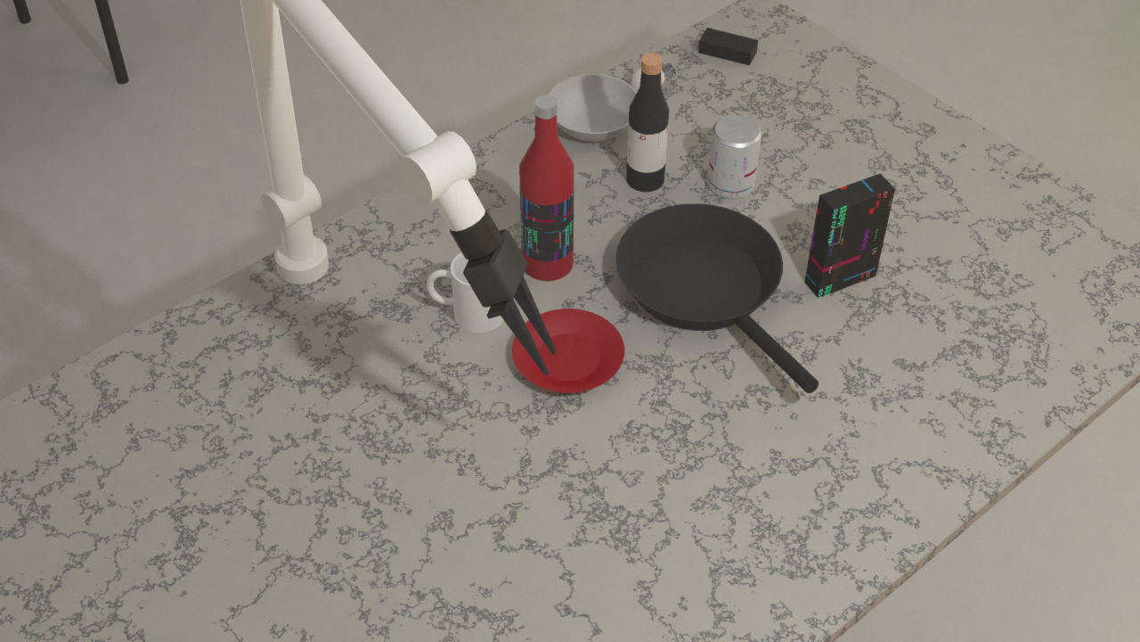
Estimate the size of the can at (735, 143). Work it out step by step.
Real size ≈ 12.5 cm
Edge pixels: (728, 197), (739, 115)
Size in the image = √((739 - 728)² + (197 - 115)²) = 83 px
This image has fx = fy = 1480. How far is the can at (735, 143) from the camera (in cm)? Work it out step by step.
Depth = focal length × real size / size in the image = 1480 × 12.5 / 83 = 222.9 cm
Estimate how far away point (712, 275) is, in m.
2.159
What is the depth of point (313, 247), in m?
2.133
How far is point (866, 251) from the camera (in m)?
2.110
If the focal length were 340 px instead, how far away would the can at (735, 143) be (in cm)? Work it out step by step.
Depth = focal length × real size / size in the image = 340 × 12.5 / 83 = 51.2 cm
